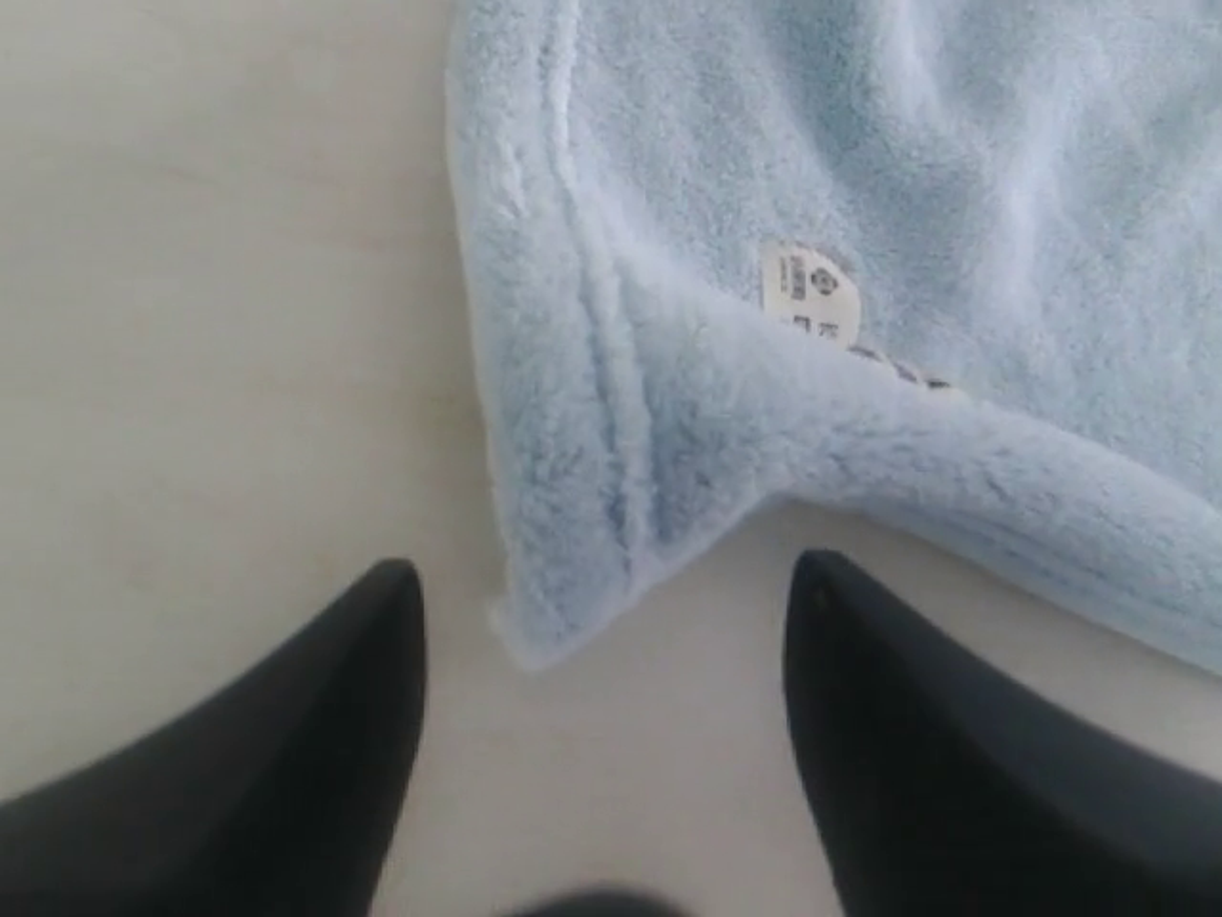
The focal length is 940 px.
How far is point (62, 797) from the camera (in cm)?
6.4
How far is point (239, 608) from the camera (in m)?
0.145
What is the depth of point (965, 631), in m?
0.185
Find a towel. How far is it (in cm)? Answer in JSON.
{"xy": [875, 258], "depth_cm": 19.0}
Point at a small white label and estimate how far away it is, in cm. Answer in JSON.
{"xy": [812, 295], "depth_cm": 18.3}
